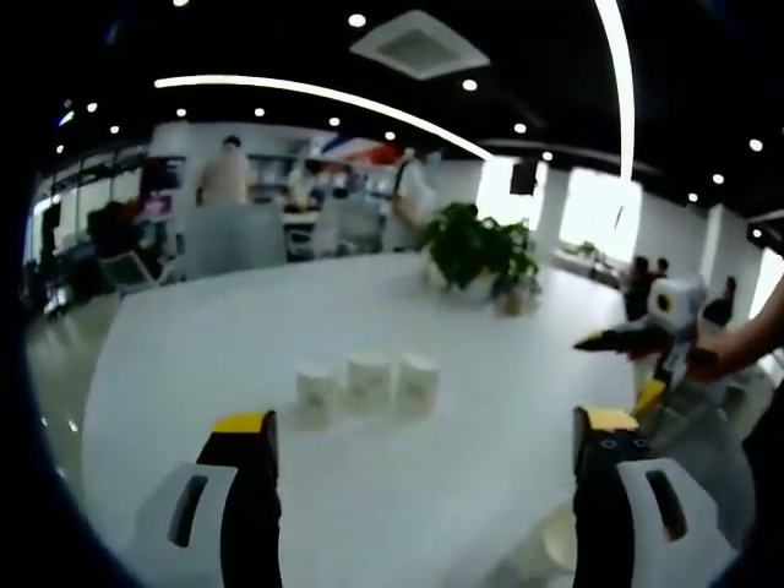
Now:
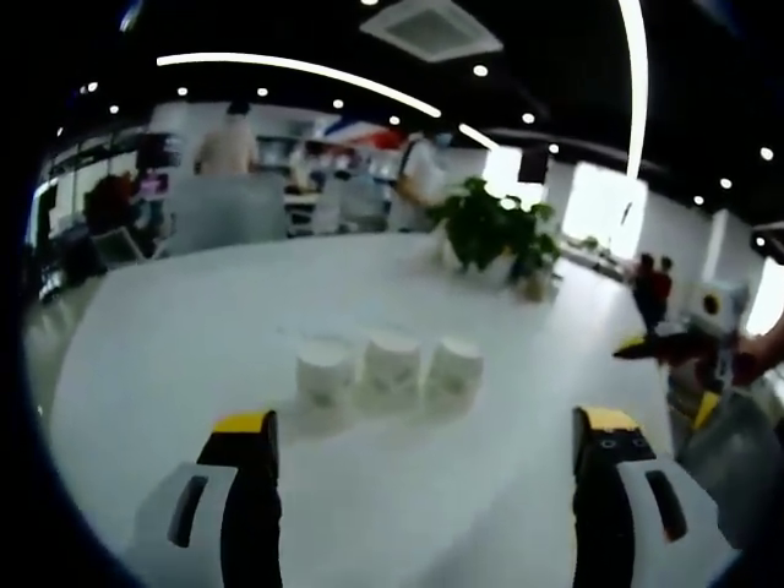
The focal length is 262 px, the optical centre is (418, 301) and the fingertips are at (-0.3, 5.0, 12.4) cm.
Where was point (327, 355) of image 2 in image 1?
[326, 370]
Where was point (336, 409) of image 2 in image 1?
[333, 417]
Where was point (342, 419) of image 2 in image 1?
[339, 426]
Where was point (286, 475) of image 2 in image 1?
[285, 477]
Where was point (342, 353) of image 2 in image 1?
[339, 370]
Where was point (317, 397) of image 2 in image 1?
[318, 407]
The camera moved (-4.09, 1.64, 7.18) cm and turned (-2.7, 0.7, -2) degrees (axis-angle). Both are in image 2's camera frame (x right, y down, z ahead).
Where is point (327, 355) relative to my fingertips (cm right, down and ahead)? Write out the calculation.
Same point in image 1: (326, 370)
Lens distortion: too large to triangulate
Estimated depth ≈ 21.5 cm
Right of the camera ≈ -7.9 cm
Down from the camera ≈ 4.7 cm
Offset = (right, down, depth) - fingertips = (-7.9, 4.7, 21.5) - (-0.3, 5.0, 12.4) = (-7.6, -0.3, 9.1) cm
If I closed now, would that point be between the fingertips? no
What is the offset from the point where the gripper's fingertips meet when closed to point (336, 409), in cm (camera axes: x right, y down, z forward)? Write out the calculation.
Same point in image 1: (333, 417)
Lens distortion: too large to triangulate
Estimated depth ≈ 21.7 cm
Right of the camera ≈ -7.5 cm
Down from the camera ≈ 9.9 cm
Offset = (right, down, depth) - fingertips = (-7.5, 9.9, 21.7) - (-0.3, 5.0, 12.4) = (-7.2, 4.9, 9.3) cm
If I closed now, would that point be between the fingertips? no
